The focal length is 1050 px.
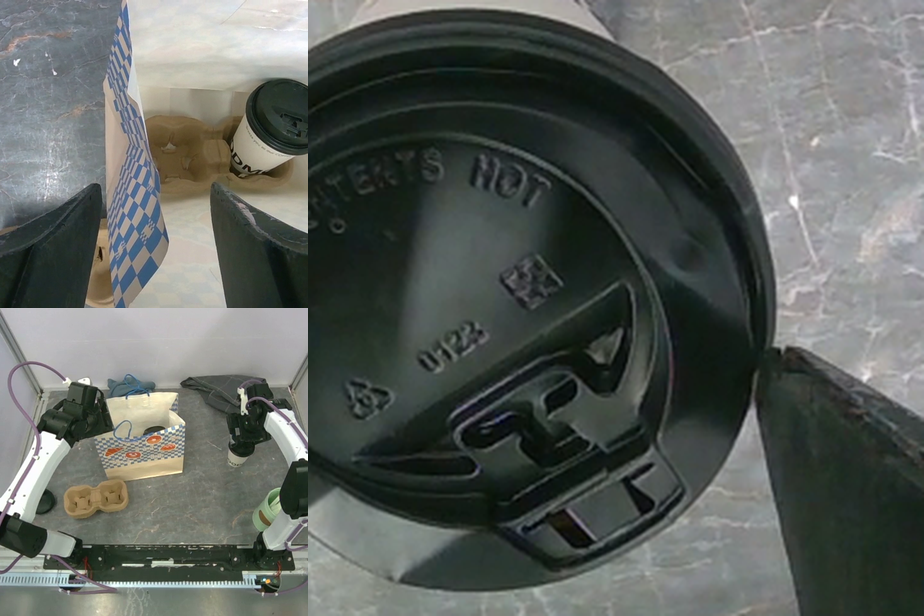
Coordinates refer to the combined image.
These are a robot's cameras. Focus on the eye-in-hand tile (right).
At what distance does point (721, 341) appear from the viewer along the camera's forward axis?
0.480 feet

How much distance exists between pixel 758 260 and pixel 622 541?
0.046 meters

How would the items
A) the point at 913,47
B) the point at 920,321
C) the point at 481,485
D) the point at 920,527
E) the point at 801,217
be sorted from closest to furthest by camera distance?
the point at 920,527
the point at 481,485
the point at 913,47
the point at 801,217
the point at 920,321

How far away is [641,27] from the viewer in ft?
0.803

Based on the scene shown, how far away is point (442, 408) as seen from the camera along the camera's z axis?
0.481ft

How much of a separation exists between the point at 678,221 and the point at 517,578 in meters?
0.060

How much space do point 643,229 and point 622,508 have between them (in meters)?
0.042

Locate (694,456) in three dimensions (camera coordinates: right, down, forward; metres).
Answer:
(0.011, 0.021, 0.153)

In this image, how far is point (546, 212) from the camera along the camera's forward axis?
0.444 feet

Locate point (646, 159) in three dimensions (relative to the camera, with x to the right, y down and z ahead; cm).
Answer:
(0.4, -1.9, 13.6)

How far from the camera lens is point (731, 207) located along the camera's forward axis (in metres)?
0.142

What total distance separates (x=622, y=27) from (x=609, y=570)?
0.569ft

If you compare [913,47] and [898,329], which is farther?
[898,329]

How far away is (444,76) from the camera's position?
130 mm

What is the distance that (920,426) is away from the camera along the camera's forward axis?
116 millimetres

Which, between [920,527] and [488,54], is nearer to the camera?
[920,527]

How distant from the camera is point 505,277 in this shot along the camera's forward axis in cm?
13.9
